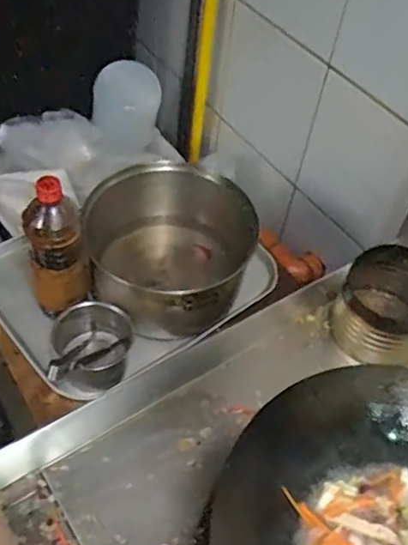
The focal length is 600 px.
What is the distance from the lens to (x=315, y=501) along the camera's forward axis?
691 mm

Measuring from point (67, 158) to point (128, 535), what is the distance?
826 mm

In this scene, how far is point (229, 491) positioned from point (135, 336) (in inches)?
12.66

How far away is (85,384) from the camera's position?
888 mm

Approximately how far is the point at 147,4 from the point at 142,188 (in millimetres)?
704

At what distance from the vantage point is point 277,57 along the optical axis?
133.7 cm

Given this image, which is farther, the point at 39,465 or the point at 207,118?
the point at 207,118

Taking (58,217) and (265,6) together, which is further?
(265,6)

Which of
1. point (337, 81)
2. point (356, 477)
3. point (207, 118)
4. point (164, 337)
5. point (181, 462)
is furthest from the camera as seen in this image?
point (207, 118)

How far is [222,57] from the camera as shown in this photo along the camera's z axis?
139.8 centimetres

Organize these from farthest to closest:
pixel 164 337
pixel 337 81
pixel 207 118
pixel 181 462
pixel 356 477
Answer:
pixel 207 118 > pixel 337 81 > pixel 164 337 > pixel 181 462 > pixel 356 477

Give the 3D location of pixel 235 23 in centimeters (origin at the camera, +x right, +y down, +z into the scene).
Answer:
(6.7, -54.2, 134.9)

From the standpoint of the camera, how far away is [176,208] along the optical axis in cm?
103.5

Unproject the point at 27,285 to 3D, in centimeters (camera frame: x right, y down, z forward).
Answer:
(-29.4, 2.1, 98.7)

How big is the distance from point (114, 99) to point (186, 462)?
0.78 m

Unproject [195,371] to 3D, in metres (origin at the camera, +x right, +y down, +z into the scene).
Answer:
(-0.012, 0.145, 0.875)

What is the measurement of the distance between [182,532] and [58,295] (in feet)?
1.37

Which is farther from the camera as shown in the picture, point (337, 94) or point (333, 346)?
point (337, 94)

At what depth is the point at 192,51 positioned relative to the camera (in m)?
1.60

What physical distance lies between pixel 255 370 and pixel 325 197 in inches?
24.96

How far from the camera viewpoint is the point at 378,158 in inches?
53.20

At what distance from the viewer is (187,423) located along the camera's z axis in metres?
0.83

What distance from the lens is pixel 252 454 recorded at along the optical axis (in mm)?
670
